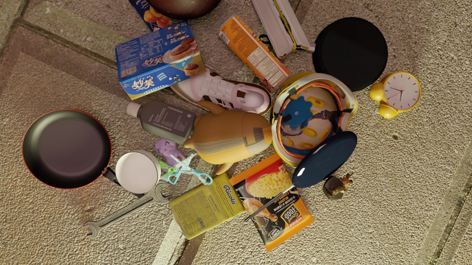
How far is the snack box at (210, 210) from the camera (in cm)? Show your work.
Edges: (175, 220), (234, 190)
True size ≈ 18.0 cm
Apparent size = sqrt((234 - 175)^2 + (220 - 190)^2) = 66 px
Focal length ≈ 340 px
Depth = focal length * true size / apparent size = 340 * 18.0 / 66 = 92.7 cm
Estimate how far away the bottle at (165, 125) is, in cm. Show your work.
Edges: (127, 107), (192, 130)
True size ≈ 18.4 cm
Apparent size = sqrt((192 - 127)^2 + (130 - 107)^2) = 69 px
Depth = focal length * true size / apparent size = 340 * 18.4 / 69 = 90.7 cm
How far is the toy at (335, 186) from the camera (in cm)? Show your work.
Edges: (324, 182), (352, 182)
True size ≈ 7.6 cm
Apparent size = 352 - 324 = 28 px
Depth = focal length * true size / apparent size = 340 * 7.6 / 28 = 92.3 cm
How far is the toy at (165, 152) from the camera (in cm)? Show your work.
Edges: (159, 139), (176, 163)
True size ≈ 8.1 cm
Apparent size = sqrt((176 - 159)^2 + (163 - 139)^2) = 29 px
Depth = focal length * true size / apparent size = 340 * 8.1 / 29 = 95.0 cm
